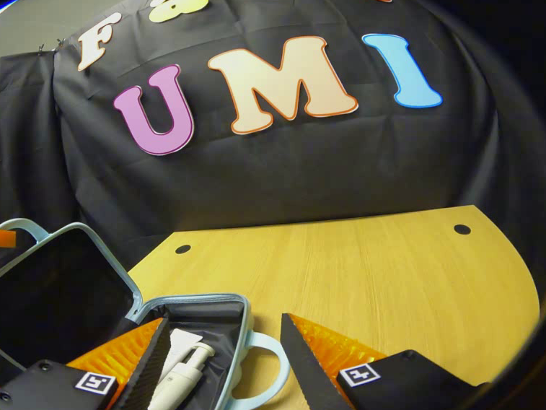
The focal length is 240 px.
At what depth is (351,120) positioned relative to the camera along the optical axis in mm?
613

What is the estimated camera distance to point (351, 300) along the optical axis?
0.402 metres

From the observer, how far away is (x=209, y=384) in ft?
0.763

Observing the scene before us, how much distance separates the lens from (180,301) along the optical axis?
14.64 inches

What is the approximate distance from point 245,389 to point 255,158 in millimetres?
648

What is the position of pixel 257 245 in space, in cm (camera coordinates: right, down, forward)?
(-4.2, 13.3, 66.6)

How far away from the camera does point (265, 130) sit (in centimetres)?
64.5

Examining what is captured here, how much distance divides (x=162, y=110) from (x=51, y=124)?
57.2cm

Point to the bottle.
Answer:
(180, 383)

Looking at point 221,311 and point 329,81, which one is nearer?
point 221,311

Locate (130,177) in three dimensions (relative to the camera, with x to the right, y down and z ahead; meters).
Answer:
(-0.523, -0.127, 0.735)

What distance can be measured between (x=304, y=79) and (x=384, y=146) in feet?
1.047

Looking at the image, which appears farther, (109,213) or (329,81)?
(109,213)

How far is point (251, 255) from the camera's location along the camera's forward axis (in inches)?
24.35

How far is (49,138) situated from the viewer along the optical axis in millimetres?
577

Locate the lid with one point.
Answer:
(55, 297)

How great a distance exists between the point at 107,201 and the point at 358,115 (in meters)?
0.997

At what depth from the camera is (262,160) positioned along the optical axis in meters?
0.683

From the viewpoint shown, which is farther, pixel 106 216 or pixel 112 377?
pixel 106 216
